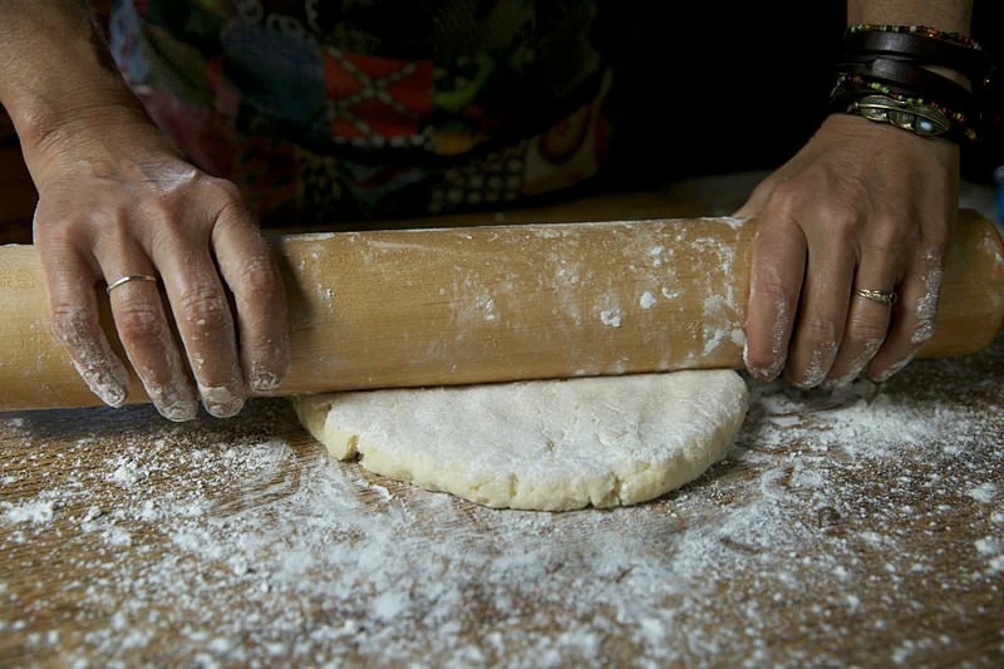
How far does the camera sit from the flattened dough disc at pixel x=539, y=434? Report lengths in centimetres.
50.3

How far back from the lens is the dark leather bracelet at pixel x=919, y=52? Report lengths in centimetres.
52.9

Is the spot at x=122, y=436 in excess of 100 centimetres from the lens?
Nope

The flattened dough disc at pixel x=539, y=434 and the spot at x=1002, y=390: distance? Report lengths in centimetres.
24.2

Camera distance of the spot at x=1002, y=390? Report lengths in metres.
0.583

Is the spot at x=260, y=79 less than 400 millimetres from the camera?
Nope

